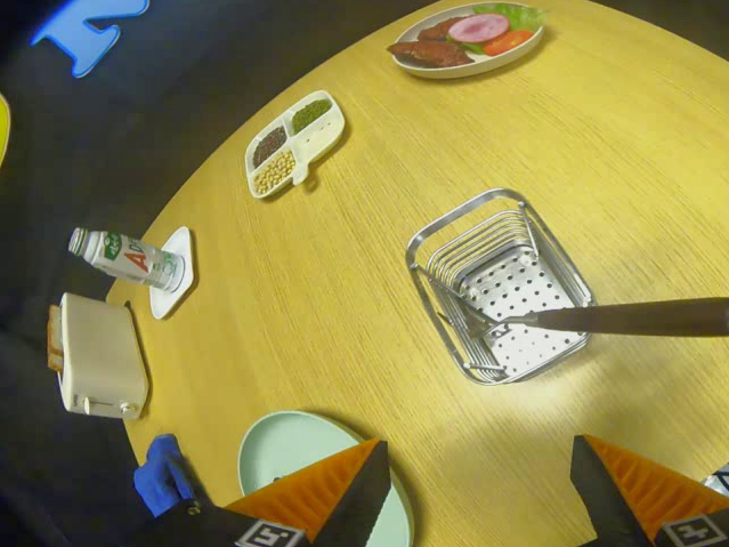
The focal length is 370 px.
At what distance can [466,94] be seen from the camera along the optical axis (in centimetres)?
38.1

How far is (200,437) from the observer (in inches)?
17.06

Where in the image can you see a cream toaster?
[99,355]

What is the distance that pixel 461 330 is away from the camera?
239mm

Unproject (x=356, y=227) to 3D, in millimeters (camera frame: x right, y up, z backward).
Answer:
(-10, 53, -381)

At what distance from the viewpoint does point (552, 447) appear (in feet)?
0.697

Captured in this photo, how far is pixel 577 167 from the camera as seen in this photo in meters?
0.278

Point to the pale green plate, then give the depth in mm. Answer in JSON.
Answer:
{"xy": [285, 447], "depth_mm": 331}

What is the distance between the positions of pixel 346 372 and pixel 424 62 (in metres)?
0.428

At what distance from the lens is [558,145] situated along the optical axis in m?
0.296

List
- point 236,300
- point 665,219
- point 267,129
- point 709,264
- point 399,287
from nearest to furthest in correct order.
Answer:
1. point 709,264
2. point 665,219
3. point 399,287
4. point 236,300
5. point 267,129

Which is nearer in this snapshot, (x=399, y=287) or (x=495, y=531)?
(x=495, y=531)

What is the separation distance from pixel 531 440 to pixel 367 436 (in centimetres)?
13.9

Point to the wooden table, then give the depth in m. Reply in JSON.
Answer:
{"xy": [656, 173], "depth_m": 0.236}

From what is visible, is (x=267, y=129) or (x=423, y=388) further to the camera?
(x=267, y=129)

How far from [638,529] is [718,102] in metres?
0.437

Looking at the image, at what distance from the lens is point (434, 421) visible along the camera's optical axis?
0.268 m

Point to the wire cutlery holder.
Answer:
[499, 284]

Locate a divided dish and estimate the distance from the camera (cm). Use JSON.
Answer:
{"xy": [294, 143], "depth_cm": 49.1}

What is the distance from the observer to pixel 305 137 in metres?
0.490

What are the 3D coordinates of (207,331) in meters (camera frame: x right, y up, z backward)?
(-0.219, -0.082, -0.473)

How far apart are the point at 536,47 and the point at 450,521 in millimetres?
595

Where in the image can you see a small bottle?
[126,256]
